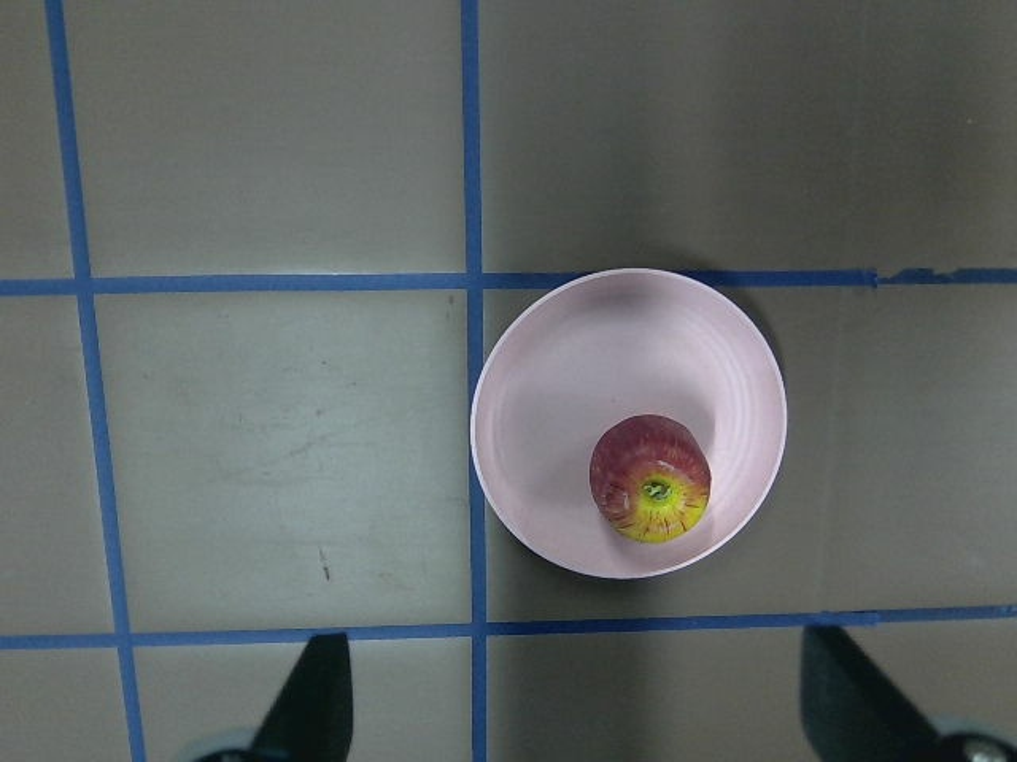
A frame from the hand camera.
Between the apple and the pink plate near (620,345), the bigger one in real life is the pink plate.
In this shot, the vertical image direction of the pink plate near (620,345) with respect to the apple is up.
